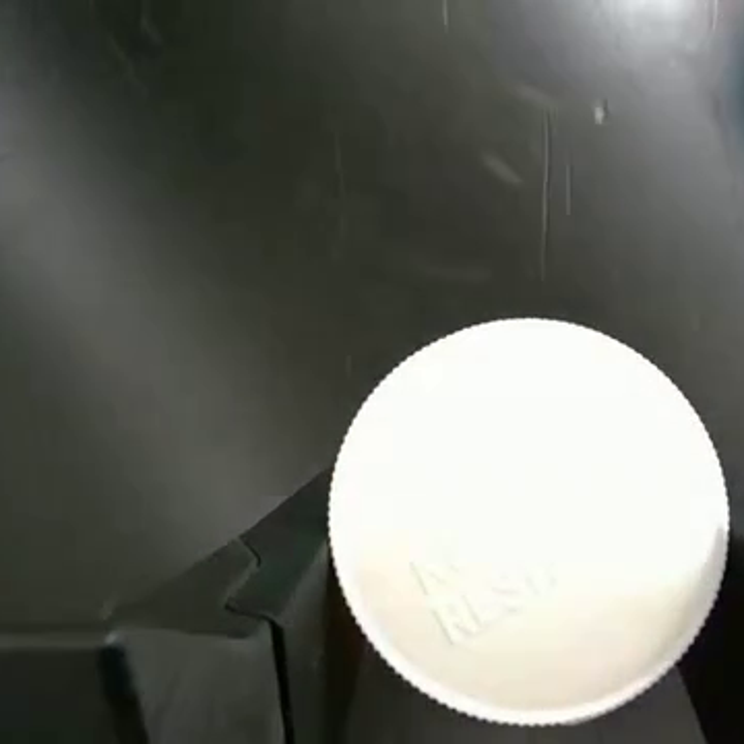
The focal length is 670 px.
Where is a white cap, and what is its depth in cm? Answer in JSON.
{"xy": [418, 621], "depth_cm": 7.0}
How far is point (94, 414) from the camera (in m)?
0.17
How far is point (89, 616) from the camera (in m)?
0.16
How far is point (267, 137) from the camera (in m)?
0.20
